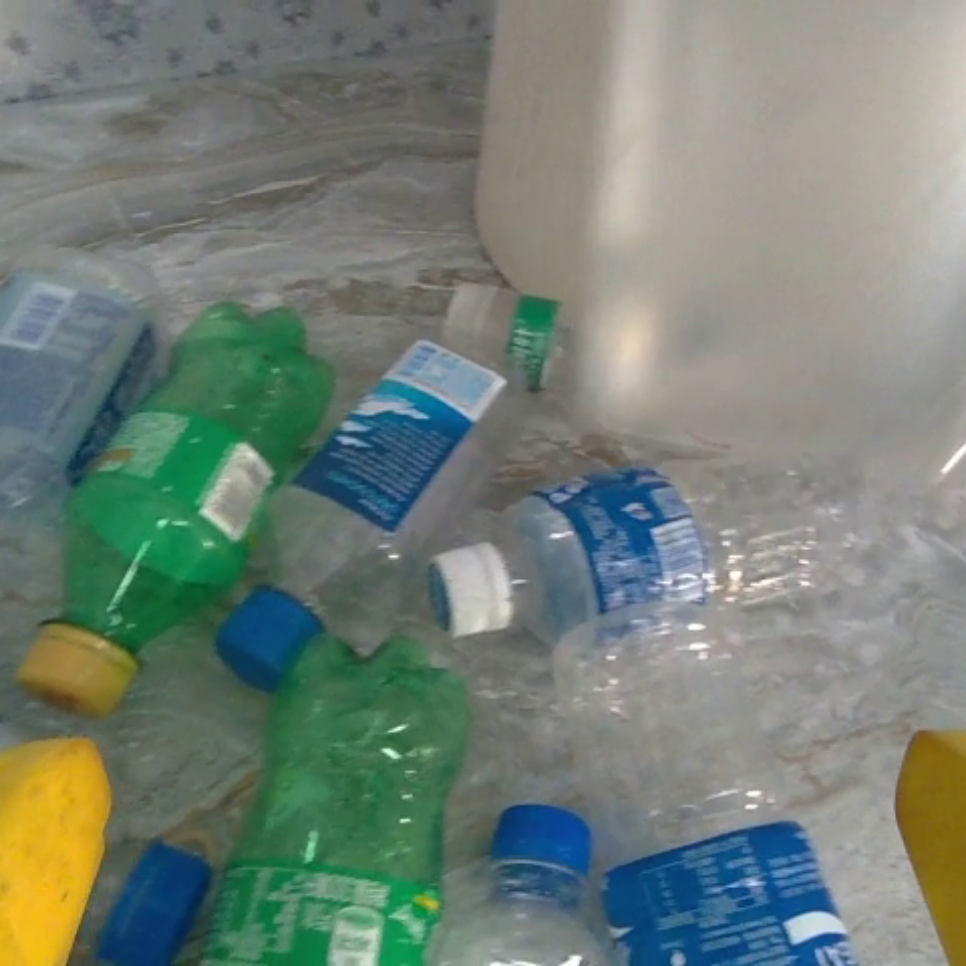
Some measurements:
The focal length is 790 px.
Operator: If something struck the barcode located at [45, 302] on its right as seen in the photo, would the barcode move toward the edge or the middle of the frame?
A. the middle
B. the edge
Robot: B
Operator: Going to the green bottle located at [162, 514] and then back again, does the gripper move leftward first, in the camera's view?
A. no
B. yes
Robot: B
Operator: To spot the barcode near the beginning of an edge-to-edge sweep of the photo, should the sweep begin at the left or right edge?
A. left
B. right
Robot: A
